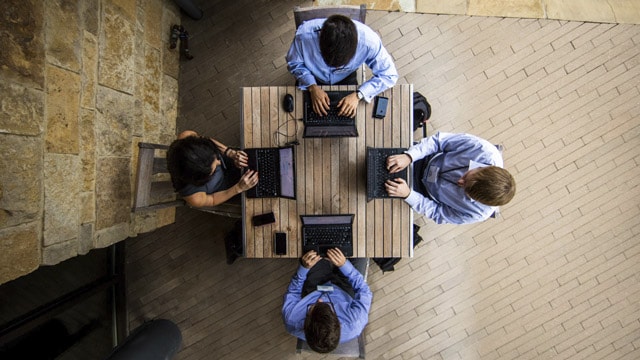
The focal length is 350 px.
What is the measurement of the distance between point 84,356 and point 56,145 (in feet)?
6.76

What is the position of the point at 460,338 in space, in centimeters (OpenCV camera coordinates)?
(140, 158, 348)

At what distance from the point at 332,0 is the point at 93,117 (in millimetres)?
2390

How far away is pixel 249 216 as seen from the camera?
2533mm

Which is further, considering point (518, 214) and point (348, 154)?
point (518, 214)

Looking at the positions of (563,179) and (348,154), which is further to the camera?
(563,179)

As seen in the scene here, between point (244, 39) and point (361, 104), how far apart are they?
1.68 m

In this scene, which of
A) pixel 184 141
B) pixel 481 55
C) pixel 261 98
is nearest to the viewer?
pixel 184 141

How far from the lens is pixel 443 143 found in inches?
98.7

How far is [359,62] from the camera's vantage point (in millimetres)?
2607

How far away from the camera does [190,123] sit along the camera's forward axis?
138 inches

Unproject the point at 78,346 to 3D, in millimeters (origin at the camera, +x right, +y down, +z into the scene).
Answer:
(-2061, 1421, 2977)

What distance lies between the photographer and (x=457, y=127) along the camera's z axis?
3418mm

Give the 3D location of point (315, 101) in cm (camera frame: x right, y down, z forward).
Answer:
(-3, -54, 240)

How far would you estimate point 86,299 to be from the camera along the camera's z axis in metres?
3.02

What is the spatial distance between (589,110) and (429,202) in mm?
2178

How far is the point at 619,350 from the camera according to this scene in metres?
3.45

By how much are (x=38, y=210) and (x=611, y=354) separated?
4.99 m

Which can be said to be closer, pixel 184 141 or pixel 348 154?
pixel 184 141

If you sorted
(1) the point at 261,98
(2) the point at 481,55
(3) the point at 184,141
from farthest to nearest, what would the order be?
(2) the point at 481,55, (1) the point at 261,98, (3) the point at 184,141

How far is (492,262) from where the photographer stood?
345 cm

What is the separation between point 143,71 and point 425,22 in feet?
8.63

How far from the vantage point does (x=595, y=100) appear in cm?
336
